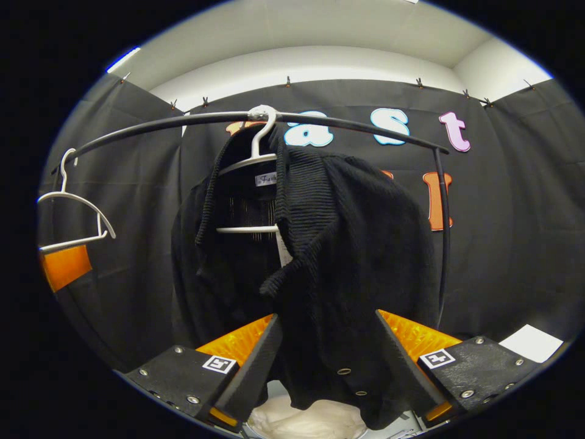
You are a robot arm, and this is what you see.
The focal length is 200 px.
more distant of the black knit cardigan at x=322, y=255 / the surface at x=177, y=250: the surface at x=177, y=250
